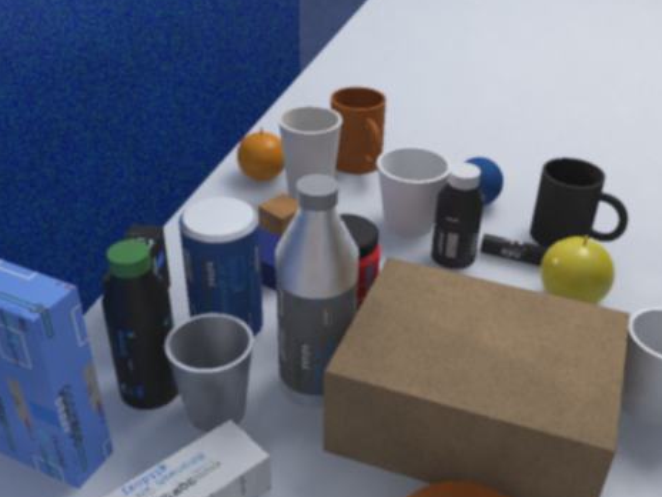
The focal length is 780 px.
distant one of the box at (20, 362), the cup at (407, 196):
The cup
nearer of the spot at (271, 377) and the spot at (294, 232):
The spot at (294, 232)
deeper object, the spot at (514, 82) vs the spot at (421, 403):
The spot at (514, 82)
